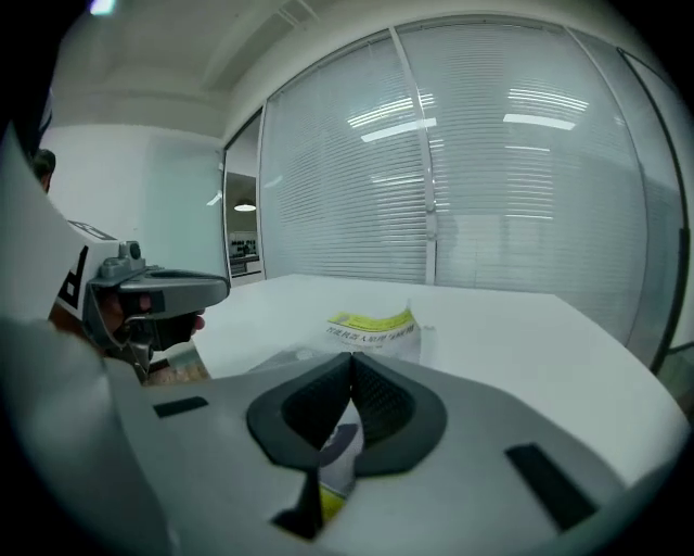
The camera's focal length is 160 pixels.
Of the spot at pixel (265, 186) and the spot at pixel (392, 191), nearest the camera position is the spot at pixel (392, 191).
Checking the spot at pixel (259, 194) against the spot at pixel (351, 151), the farther from the camera turns out to be the spot at pixel (259, 194).
Between the spot at pixel (298, 247) and the spot at pixel (408, 186), the greater distance from the camera belongs to the spot at pixel (298, 247).
Along the camera's viewing axis, the spot at pixel (278, 191) is 95cm out.
